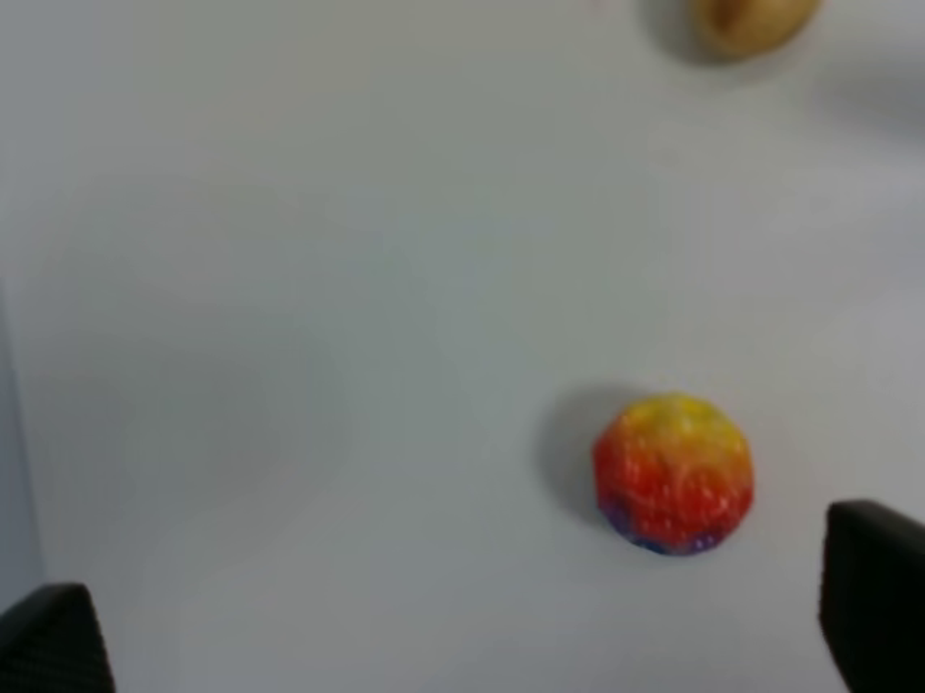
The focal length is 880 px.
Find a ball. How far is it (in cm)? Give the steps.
Location: (675, 474)
Endpoints: (613, 419), (733, 529)
Apparent span = √((733 − 613)² + (529 − 419)²) = 163 px
Actual span ≈ 6.6 cm
Distance from the camera = focal length × actual span ÷ apparent span = 880 × 6.6 ÷ 163 = 35.6 cm
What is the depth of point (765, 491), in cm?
38.4
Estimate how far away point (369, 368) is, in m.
0.44
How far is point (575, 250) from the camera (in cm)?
42.5
